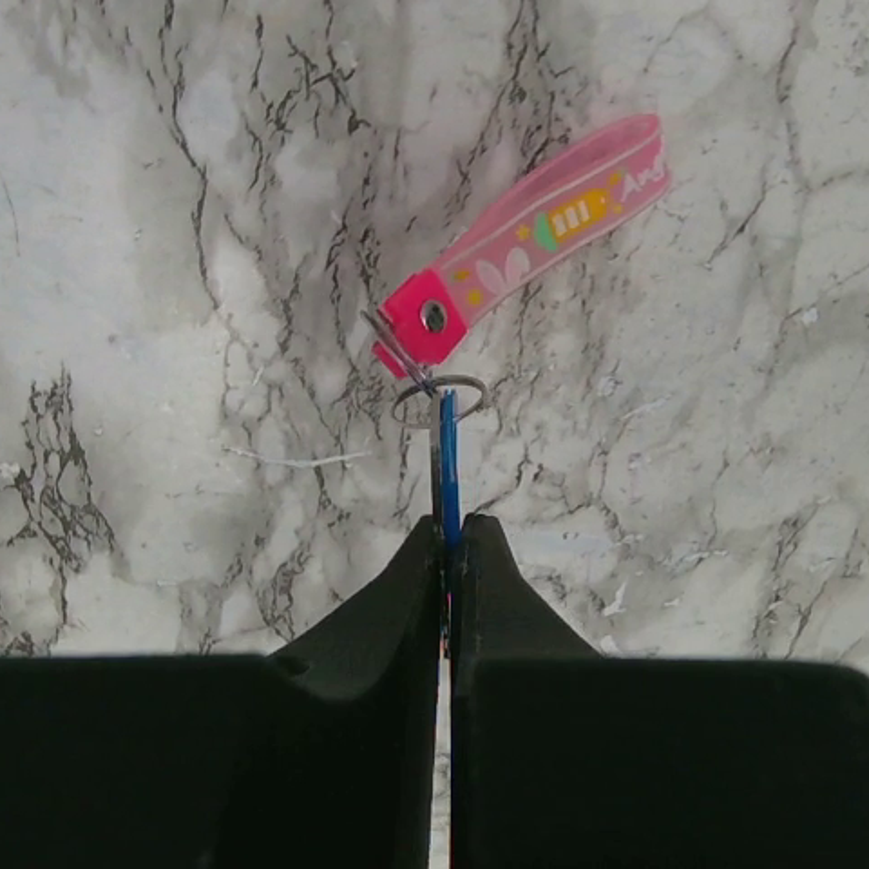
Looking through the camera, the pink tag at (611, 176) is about 0.184 m away.
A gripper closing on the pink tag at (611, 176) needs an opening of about 0.021 m.
